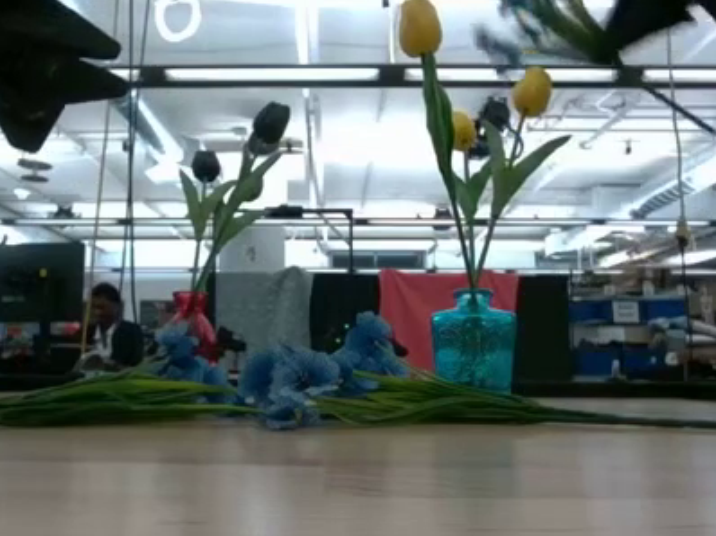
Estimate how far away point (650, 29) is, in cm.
50.5
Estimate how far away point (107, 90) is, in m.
0.388
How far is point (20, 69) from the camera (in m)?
0.397
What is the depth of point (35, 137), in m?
0.449
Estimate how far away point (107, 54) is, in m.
0.357
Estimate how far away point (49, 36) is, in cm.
34.4
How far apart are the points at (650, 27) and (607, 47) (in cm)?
3.5
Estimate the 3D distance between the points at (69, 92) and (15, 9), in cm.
5.5
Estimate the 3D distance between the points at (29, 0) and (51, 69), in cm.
5.1
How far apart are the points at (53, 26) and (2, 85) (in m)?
0.074
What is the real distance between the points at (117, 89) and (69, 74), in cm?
3.6
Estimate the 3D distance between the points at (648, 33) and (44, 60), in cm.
48.7
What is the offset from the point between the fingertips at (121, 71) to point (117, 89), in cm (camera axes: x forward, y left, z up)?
1.3, 0.7, -0.7
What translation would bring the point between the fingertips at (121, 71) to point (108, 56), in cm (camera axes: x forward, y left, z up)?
-1.8, 0.1, 0.2
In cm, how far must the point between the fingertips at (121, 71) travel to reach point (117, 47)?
1.9
